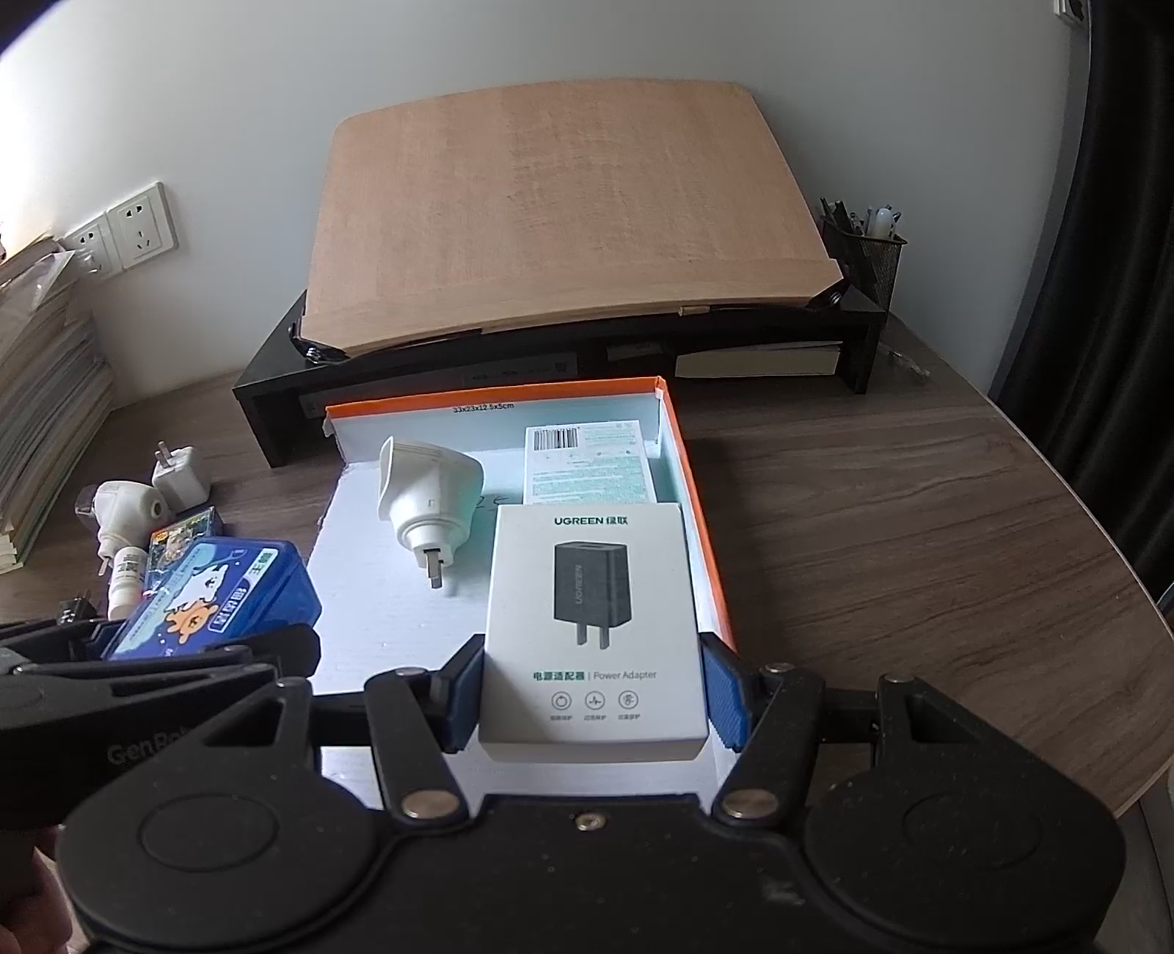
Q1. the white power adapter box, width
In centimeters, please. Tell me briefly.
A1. roughly 5.0 cm

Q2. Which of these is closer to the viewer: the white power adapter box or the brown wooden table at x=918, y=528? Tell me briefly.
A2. I'd say the white power adapter box.

